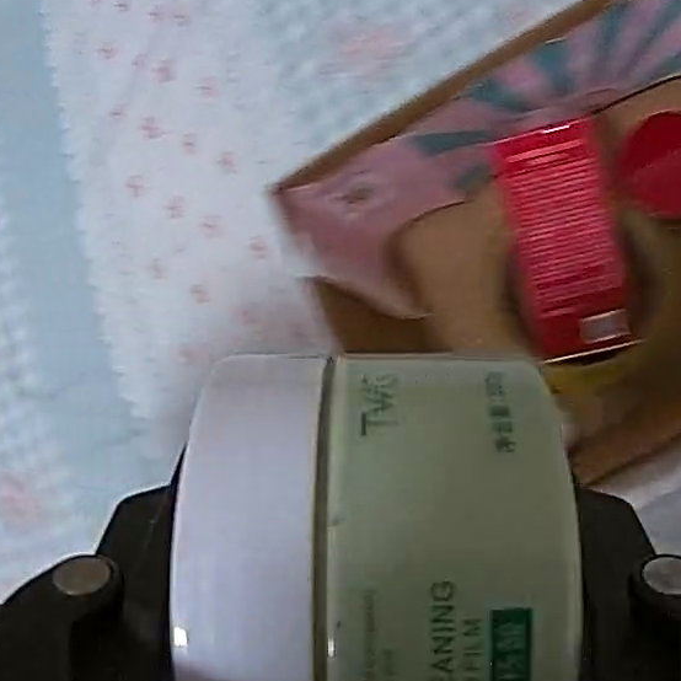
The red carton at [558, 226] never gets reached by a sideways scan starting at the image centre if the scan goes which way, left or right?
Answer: left
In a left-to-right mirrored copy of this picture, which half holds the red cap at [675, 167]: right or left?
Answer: left
